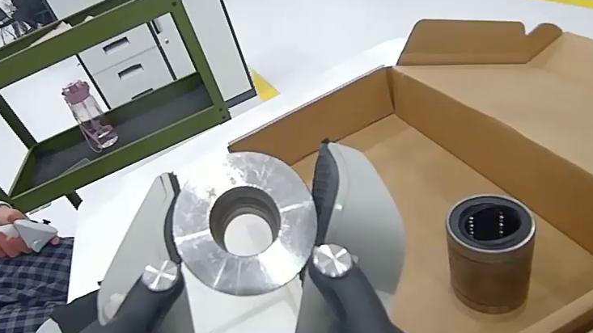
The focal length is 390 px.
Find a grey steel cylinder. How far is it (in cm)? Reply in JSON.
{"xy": [484, 270], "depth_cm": 23.9}
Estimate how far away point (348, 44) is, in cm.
219.3
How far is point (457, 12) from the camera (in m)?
2.033
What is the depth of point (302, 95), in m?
0.601
